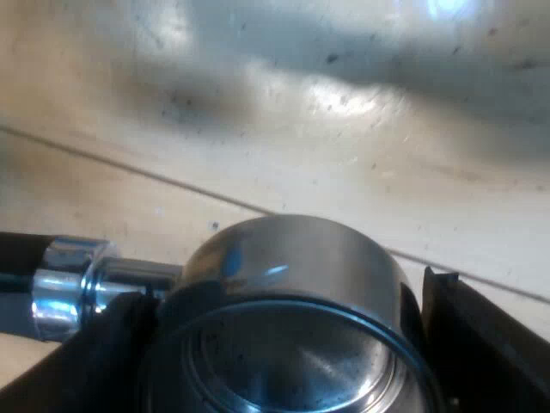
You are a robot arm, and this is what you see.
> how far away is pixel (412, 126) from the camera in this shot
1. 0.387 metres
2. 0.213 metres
2
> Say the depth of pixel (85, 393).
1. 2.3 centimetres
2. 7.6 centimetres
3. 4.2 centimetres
2
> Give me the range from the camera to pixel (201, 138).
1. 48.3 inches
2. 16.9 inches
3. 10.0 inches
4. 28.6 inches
3
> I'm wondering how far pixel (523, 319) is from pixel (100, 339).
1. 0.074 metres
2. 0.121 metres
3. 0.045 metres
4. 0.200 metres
4
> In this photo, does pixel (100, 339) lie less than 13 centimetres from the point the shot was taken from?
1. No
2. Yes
2
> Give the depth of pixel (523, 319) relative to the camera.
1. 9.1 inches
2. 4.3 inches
1
